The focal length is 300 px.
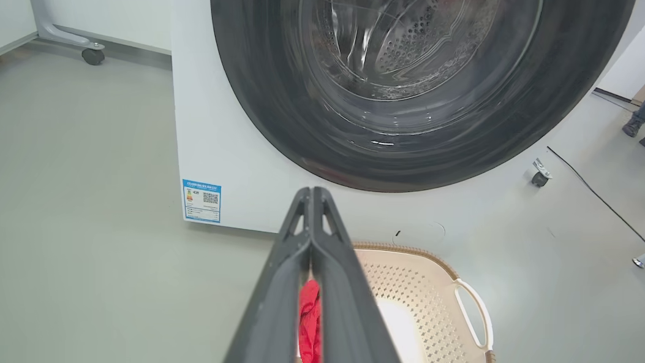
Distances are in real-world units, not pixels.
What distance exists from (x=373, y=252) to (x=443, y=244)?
0.233m

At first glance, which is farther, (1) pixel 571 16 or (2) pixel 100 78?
(2) pixel 100 78

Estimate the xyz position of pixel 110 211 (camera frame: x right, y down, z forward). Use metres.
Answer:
(-0.434, 0.062, 0.584)

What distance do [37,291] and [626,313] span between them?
1350 millimetres

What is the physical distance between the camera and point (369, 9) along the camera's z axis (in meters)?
0.391

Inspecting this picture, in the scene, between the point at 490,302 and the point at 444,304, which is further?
the point at 490,302

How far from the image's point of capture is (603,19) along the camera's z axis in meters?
0.347

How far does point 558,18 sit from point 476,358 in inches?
18.50

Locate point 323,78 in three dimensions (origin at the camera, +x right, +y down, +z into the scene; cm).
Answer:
(0.1, -14.4, 42.0)

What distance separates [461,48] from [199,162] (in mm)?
440

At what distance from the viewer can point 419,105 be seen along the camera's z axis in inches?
18.29

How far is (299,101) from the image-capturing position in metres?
0.413

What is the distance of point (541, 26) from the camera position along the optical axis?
37.1 cm

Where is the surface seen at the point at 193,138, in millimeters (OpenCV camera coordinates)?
(-205, -68, 465)

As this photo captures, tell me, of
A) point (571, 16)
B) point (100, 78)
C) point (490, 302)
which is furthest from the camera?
point (100, 78)

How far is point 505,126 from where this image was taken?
444mm

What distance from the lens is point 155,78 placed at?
98.7cm

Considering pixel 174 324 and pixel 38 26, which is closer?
pixel 174 324

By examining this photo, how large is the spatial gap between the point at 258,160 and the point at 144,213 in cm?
30.8

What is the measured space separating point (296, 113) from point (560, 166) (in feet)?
4.781

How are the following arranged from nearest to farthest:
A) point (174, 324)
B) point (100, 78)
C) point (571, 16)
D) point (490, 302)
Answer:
point (571, 16) → point (174, 324) → point (490, 302) → point (100, 78)

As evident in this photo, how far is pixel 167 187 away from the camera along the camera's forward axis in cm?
67.3

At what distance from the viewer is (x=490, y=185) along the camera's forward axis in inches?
21.78
